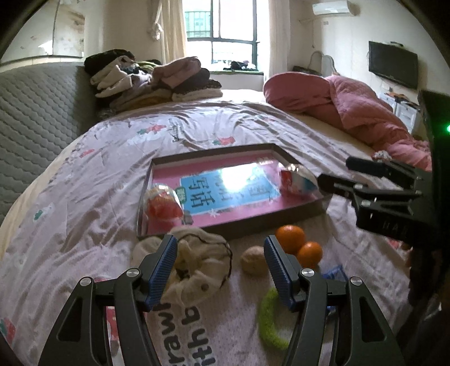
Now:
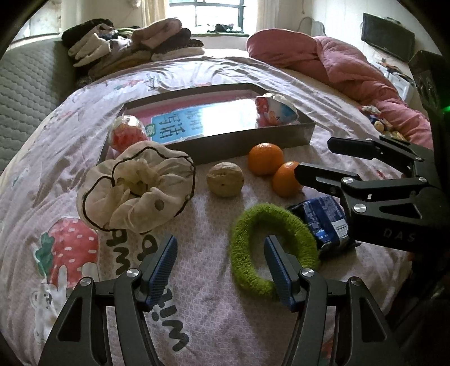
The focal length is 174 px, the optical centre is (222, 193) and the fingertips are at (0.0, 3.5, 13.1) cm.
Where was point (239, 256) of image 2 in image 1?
[266, 324]
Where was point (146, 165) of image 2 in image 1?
[189, 248]
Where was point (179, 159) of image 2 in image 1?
[218, 245]
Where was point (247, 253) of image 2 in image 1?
[272, 321]
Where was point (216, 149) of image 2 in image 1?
[246, 227]
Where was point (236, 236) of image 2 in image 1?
[264, 309]
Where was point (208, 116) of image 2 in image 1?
[235, 183]
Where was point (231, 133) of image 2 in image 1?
[259, 216]
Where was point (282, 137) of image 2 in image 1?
[303, 211]
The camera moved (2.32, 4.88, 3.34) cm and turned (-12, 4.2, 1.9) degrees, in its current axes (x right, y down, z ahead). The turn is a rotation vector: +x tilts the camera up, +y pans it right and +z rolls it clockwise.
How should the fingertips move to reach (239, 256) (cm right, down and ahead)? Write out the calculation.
Match in image 1: (266, 324)
Lens distortion: too large to triangulate
Depth by eye ≈ 12.2 cm
Right of the camera ≈ 1.3 cm
Down from the camera ≈ 4.7 cm
Offset = (right, down, depth) − fingertips = (1.3, 4.7, 12.2) − (0.0, 3.5, 13.1) = (1.3, 1.2, -0.9) cm
If I closed now, would that point be between the fingertips? yes
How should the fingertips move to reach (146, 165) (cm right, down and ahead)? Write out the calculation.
Match in image 1: (189, 248)
Lens distortion: too large to triangulate
Depth by eye ≈ 14.9 cm
Right of the camera ≈ -7.1 cm
Down from the camera ≈ -2.6 cm
Offset = (right, down, depth) − fingertips = (-7.1, -2.6, 14.9) − (0.0, 3.5, 13.1) = (-7.1, -6.1, 1.8) cm
If I closed now, would that point be between the fingertips? no
